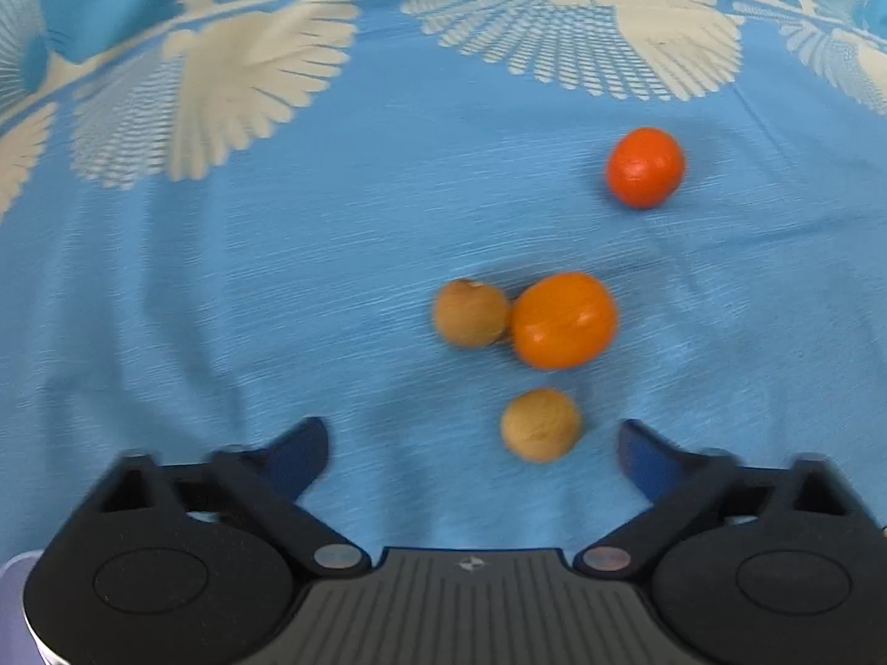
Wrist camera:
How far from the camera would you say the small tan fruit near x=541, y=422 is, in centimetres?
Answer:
15
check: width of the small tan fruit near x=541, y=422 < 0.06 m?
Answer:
yes
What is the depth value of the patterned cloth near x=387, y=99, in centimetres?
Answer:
22
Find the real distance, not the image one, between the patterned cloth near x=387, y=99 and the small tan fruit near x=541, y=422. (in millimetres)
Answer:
178
